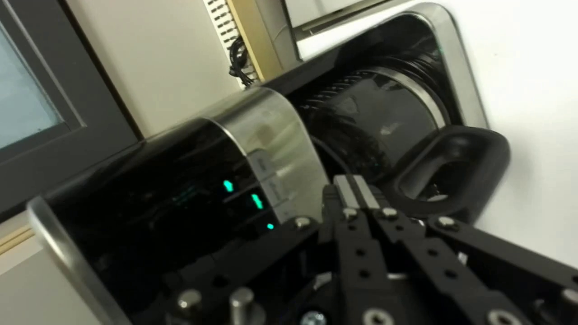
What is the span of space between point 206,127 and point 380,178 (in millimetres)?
135

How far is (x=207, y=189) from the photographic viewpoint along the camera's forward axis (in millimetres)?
156

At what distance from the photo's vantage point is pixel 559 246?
0.328 m

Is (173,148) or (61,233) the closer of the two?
(61,233)

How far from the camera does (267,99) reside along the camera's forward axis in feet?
0.620

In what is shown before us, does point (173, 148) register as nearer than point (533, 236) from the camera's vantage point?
Yes

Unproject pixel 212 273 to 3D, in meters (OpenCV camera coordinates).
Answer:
(-0.022, 0.031, 0.094)

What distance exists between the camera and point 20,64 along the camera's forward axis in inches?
16.68

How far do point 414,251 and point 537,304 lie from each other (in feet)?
0.127

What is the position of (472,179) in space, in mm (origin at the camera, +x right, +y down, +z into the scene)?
(117, 10, 212)

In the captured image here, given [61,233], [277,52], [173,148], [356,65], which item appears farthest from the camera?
[277,52]

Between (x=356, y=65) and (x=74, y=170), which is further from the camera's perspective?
(x=74, y=170)

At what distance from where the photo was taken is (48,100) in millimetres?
439

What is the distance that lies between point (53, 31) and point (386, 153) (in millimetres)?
444

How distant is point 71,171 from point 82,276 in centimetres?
38.8

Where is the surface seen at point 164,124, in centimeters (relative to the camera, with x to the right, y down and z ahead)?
(-19.9, -6.3, 52.5)

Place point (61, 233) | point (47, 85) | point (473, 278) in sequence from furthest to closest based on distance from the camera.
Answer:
point (47, 85) → point (61, 233) → point (473, 278)

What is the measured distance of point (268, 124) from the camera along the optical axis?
178 millimetres

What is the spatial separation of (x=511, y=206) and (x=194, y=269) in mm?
334

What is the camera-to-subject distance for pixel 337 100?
27.6cm

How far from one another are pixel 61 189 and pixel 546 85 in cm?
35.1

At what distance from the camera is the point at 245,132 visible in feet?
0.562

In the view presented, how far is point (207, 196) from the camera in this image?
15.6 centimetres
